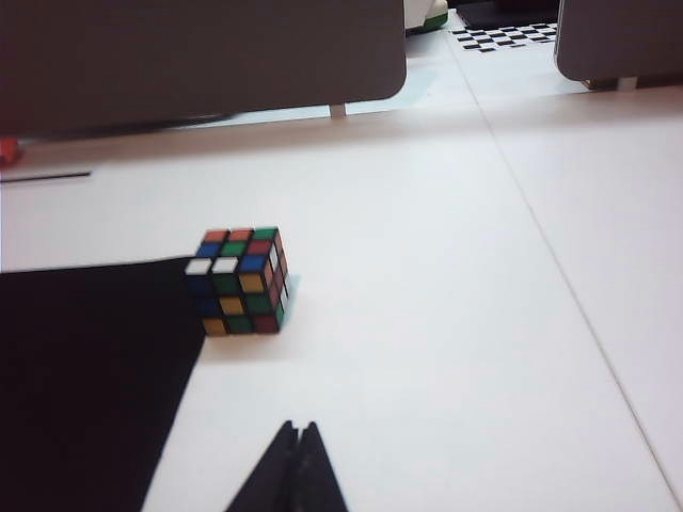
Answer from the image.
nearer the camera? the spot at pixel 88,328 or the cube at 239,281 cube at 239,281
Where along the depth axis is the spot at pixel 46,332, counting from the camera? Measure in millimeters. 385
camera distance: the spot at pixel 531,430 less than the spot at pixel 586,98? Answer yes or no. Yes
quick check: the spot at pixel 191,275 or the spot at pixel 571,416 closer to cam? spot at pixel 571,416
Tell me how far into the scene the spot at pixel 556,289 sits, measured from the camera. Measure in millimeters. 364
Can you measure the cube at 239,281 to the spot at pixel 571,416? Measure in millimeters. 221
Checking: how far is the spot at pixel 88,328 from the spot at pixel 191,275? Measure in millimeters. 117
